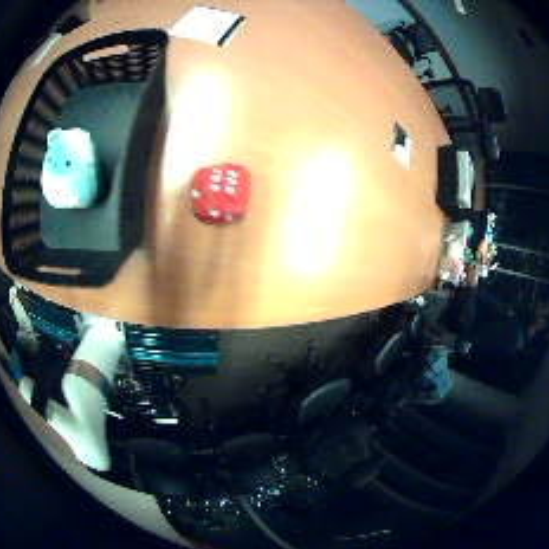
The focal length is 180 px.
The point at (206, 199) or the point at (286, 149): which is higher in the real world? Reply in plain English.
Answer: Of the point at (206, 199) and the point at (286, 149), the point at (206, 199) is higher.
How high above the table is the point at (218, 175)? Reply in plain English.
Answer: The point at (218, 175) is 0.049 meters above the table.
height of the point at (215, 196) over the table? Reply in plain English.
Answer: Relative to the table, the height of the point at (215, 196) is 0.053 meters.
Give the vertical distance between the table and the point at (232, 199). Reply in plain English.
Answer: Relative to the table, the height of the point at (232, 199) is 0.055 meters.
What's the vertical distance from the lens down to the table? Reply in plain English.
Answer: The lens's height over the table is 0.355 meters.
